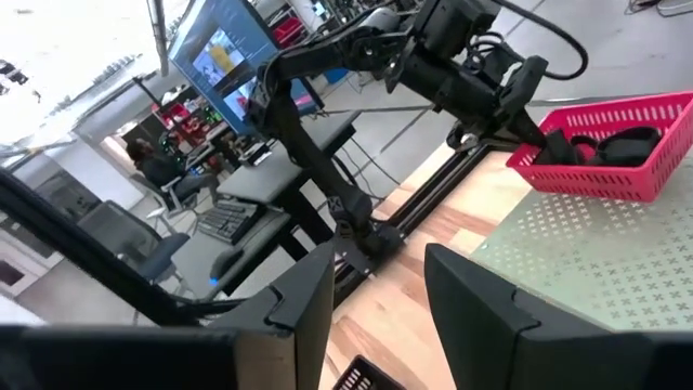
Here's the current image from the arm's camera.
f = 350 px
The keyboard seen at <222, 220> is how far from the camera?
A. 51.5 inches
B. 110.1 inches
A
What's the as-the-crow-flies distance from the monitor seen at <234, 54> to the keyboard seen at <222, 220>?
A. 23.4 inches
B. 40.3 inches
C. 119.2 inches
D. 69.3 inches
A
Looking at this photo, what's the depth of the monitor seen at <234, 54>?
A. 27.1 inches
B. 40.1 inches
B
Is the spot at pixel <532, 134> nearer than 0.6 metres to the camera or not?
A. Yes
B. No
A
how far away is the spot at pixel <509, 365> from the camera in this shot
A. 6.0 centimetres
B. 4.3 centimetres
A
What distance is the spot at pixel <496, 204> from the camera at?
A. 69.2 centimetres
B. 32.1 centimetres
A
